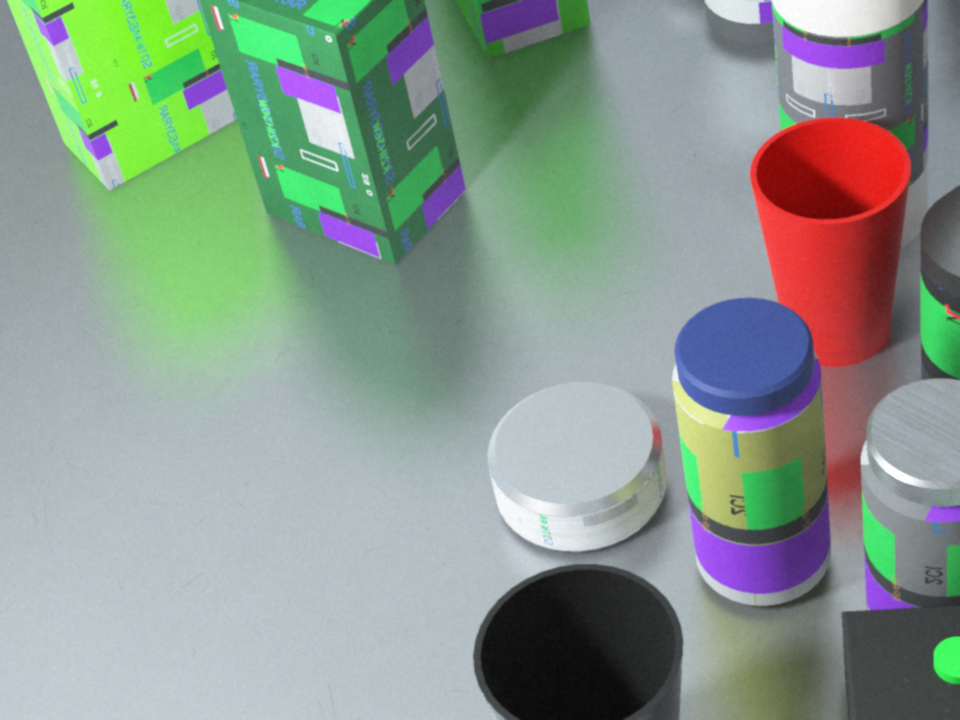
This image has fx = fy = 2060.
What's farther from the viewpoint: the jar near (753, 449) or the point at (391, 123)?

the point at (391, 123)

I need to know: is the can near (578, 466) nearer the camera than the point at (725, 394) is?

no

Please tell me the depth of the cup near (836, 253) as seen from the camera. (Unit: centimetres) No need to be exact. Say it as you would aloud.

ninety-eight centimetres

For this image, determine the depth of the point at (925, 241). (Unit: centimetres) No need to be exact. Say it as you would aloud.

ninety-six centimetres

